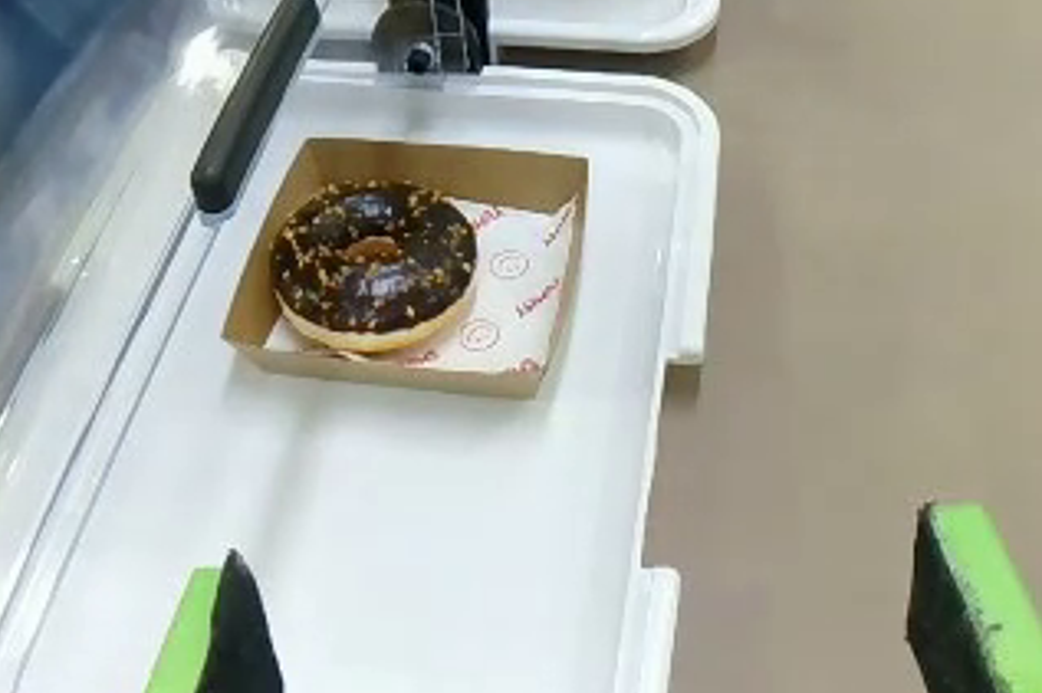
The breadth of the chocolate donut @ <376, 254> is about 0.093 metres.
